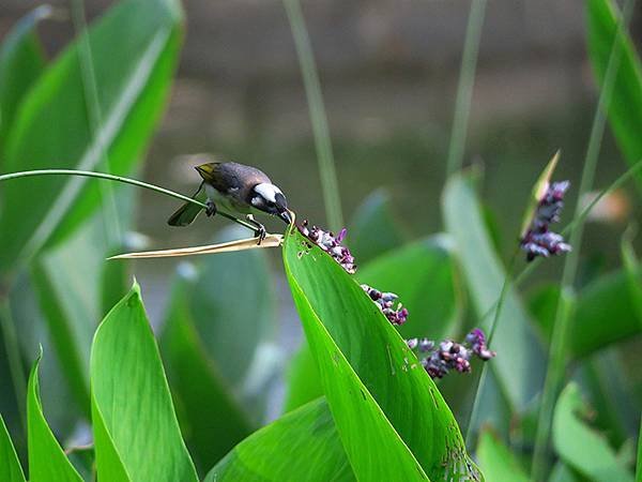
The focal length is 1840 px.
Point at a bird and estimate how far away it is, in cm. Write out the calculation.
Pixel: (234, 196)
Opposite edges: (181, 206), (285, 197)
Size in pixels = sqrt((285 - 181)**2 + (206 - 197)**2) = 104 px
Physical size ~ 9.6 cm
Distance = focal length * physical size / size in pixels = 1840 * 9.6 / 104 = 169.8 cm
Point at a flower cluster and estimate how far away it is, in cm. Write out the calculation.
Pixel: (451, 354)
Opposite edges: (411, 349), (493, 351)
Size in pixels = sqrt((493 - 411)**2 + (351 - 349)**2) = 82 px
Physical size ~ 8.0 cm
Distance = focal length * physical size / size in pixels = 1840 * 8.0 / 82 = 179.5 cm
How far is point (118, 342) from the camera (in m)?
1.82
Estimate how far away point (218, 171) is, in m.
1.71
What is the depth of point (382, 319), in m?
1.72
